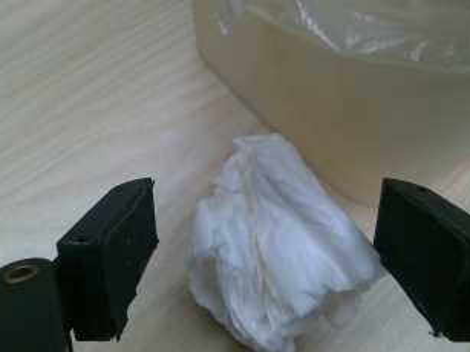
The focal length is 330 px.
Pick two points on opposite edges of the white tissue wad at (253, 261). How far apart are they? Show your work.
Real size ≈ 4.5 cm
Endpoints: (201, 303), (331, 199)
Apparent size = √((331 − 201)² + (303 − 199)²) = 166 px
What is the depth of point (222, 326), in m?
0.12
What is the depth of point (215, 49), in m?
0.16
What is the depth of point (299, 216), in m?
0.09
